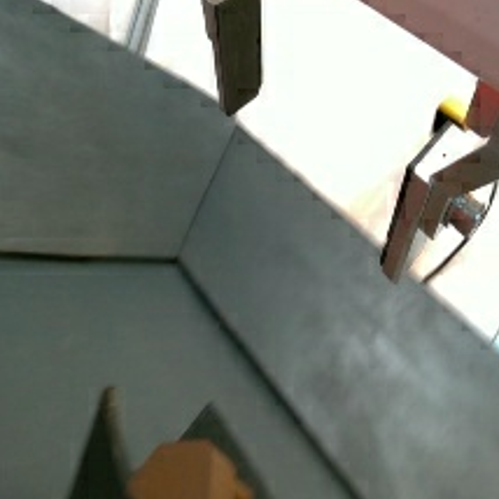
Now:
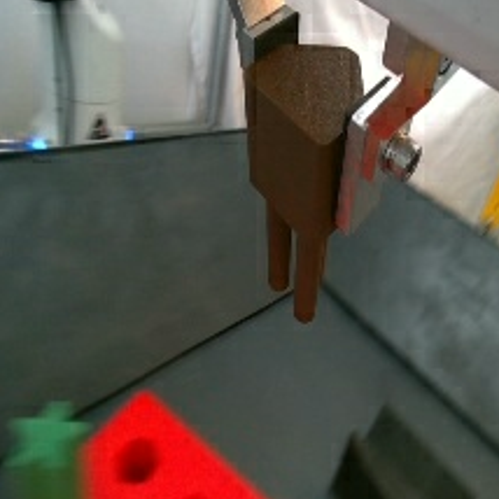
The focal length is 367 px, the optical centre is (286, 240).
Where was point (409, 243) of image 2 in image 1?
[299, 244]
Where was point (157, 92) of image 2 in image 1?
hidden
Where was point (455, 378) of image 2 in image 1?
[330, 412]
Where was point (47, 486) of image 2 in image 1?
out of view
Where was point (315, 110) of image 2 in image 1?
moved
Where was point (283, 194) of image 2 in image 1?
moved
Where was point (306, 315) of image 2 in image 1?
moved
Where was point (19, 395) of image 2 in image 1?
out of view
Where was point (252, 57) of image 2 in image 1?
moved
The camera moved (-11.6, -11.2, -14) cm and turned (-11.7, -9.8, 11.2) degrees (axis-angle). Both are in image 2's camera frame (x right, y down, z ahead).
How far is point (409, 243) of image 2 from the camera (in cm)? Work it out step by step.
In image 1: (299, 244)
Lens distortion: small
Corrected for the turn = (299, 244) rotated by (11.7, 9.8, -11.2) degrees = (357, 159)
Shift in y = 159 - 243 = -84 px
Pixels from centre = 159 - 240 = -81 px
Depth = (focal length × move down - pixels from centre × move ahead) / shift = (367 × (-11.2) - (-81) × (-14)) / (-84) = (-4110.4 - 1134) / (-84) = -5244.4 / (-84) = 62.4 cm
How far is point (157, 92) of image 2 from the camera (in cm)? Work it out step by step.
In image 1: hidden, so can't triangulate
Depth by eye ≈ 101.4 cm
